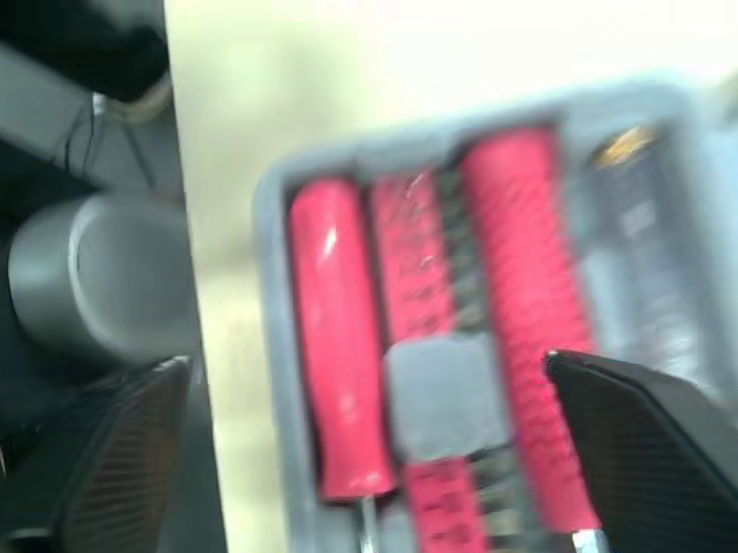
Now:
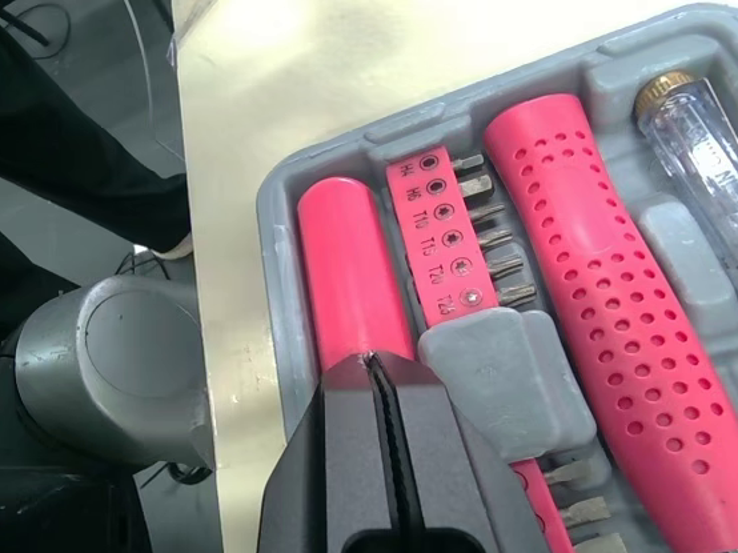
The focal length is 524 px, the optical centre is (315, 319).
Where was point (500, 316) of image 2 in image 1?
[453, 341]
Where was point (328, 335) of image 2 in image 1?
[313, 339]
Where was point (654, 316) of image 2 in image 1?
hidden
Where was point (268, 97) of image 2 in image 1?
[262, 63]
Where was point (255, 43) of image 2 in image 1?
out of view
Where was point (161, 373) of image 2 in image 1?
[151, 300]
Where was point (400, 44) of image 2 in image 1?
[397, 24]
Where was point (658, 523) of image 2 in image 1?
[542, 505]
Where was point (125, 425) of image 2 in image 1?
[120, 347]
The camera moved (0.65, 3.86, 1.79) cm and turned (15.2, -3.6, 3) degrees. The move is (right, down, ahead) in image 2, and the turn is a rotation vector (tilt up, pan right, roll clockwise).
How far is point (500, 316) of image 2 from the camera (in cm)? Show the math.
Same point in image 1: (453, 341)
Lens distortion: small
With the camera's turn undone = (453, 341) rotated by (-15.2, 3.6, -3) degrees = (501, 478)
Shift in y = 478 - 316 = 162 px
Pixels from centre = 478 - 319 = 159 px
Depth = (focal length · move down - pixels from centre · move ahead) / shift = (524 · 3.86 - 159 · 1.79) / 162 = (2022.64 - 284.61) / 162 = 1738.03 / 162 = 10.7 cm
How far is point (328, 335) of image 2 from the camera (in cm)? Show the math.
Same point in image 1: (313, 339)
Lens distortion: small
With the camera's turn undone = (313, 339) rotated by (-15.2, 3.6, -3) degrees = (352, 482)
Shift in y = 482 - 335 = 147 px
Pixels from centre = 482 - 319 = 163 px
Depth = (focal length · move down - pixels from centre · move ahead) / shift = (524 · 3.86 - 163 · 1.79) / 147 = (2022.64 - 291.77) / 147 = 1730.87 / 147 = 11.8 cm
